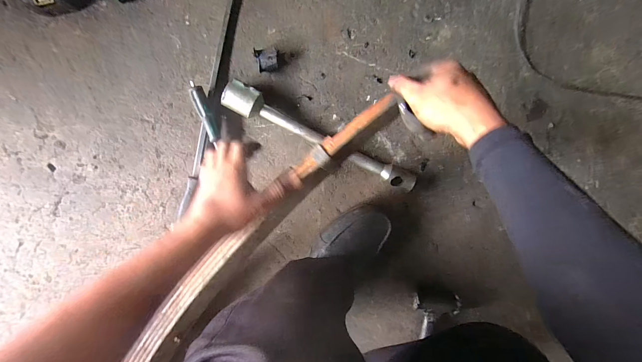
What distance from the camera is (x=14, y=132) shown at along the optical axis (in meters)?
0.55

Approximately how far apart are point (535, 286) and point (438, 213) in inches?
13.31

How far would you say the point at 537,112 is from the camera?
1.999 feet

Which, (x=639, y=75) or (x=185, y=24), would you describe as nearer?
(x=185, y=24)

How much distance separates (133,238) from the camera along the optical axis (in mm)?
581

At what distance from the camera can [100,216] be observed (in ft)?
1.88

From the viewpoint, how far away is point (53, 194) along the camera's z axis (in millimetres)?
559

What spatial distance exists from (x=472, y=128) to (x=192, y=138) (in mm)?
496

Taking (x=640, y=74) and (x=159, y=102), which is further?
(x=640, y=74)

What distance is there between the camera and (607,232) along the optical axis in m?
0.25

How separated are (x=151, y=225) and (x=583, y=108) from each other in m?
0.91

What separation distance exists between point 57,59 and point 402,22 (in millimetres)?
667

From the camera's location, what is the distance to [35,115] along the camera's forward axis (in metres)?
0.55

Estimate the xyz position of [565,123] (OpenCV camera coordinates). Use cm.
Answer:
(50.7, -12.0, 60.4)

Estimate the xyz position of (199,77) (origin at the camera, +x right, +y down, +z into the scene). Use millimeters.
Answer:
(-234, -200, 562)

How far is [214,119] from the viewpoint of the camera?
0.55 meters

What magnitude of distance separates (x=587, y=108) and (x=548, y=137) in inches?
3.47

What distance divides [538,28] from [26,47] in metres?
1.01

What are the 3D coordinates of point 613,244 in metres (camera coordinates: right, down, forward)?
(0.243, 0.053, 0.242)

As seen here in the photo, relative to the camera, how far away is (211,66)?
22.32 inches
